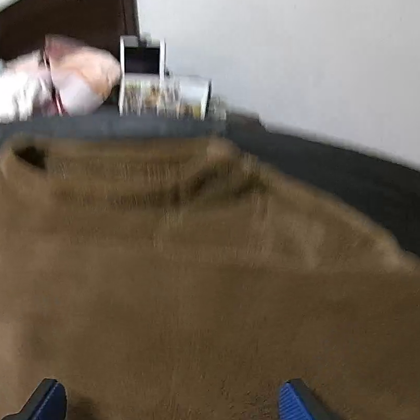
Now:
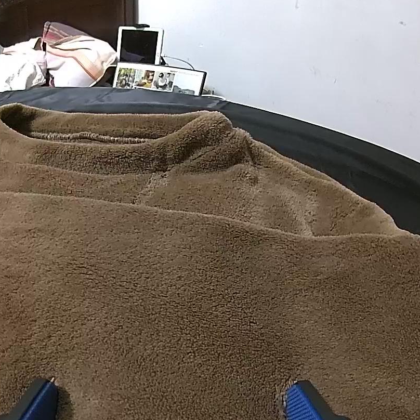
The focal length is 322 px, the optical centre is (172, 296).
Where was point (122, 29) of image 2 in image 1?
[124, 44]
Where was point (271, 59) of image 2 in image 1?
[274, 67]
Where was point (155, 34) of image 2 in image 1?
[157, 49]
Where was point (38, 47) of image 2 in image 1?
[41, 61]
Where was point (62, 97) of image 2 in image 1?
[72, 128]
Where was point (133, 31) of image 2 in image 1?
[135, 49]
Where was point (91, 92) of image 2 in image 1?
[100, 120]
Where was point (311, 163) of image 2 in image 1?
[318, 187]
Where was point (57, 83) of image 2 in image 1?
[64, 102]
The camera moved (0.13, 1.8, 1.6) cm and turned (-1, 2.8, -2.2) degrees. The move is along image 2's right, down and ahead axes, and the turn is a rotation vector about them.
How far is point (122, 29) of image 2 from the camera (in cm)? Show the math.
Same point in image 1: (124, 44)
Lens distortion: too large to triangulate
Estimated depth: about 74.5 cm
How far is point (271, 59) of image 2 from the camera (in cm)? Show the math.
Same point in image 1: (274, 67)
Lens distortion: too large to triangulate
Estimated depth: about 69.8 cm
